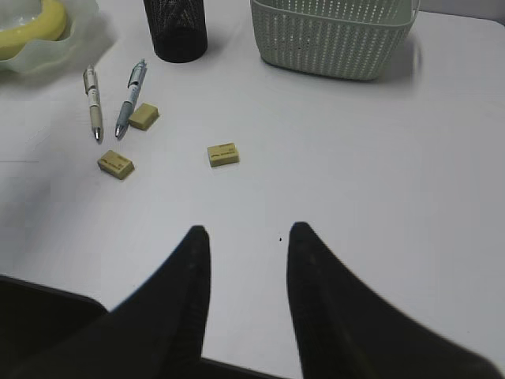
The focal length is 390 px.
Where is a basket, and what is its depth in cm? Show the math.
Pixel: (339, 39)
Edges: (256, 40), (403, 40)
Size in pixels = 403 - 256 = 147 px
Real size ≈ 18.1 cm
Depth = focal length · real size / size in pixels = 390 · 18.1 / 147 = 48.0 cm
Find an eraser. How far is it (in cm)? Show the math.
Pixel: (113, 163)
Edges: (102, 157), (130, 172)
Size in pixels = √((130 - 102)² + (172 - 157)²) = 32 px
Real size ≈ 3.5 cm
Depth = focal length · real size / size in pixels = 390 · 3.5 / 32 = 42.7 cm
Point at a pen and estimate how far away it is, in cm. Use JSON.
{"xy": [139, 71], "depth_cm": 51.3}
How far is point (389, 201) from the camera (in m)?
0.399
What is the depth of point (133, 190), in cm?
40.5
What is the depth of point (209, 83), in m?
0.511
